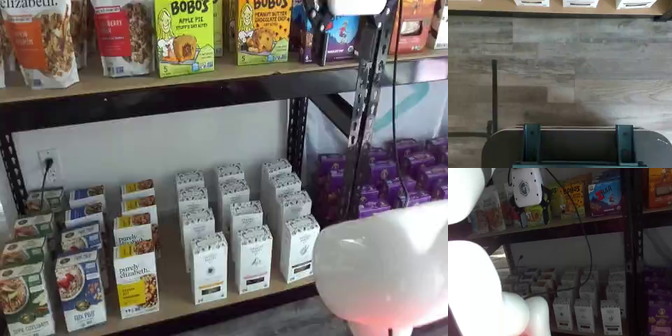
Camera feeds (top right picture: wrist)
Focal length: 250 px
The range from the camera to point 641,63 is 99 cm.
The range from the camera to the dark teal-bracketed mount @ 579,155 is 64 cm.
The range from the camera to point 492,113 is 99 cm.
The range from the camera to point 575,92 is 99 cm.
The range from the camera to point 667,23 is 99 cm.
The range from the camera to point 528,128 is 63 cm.
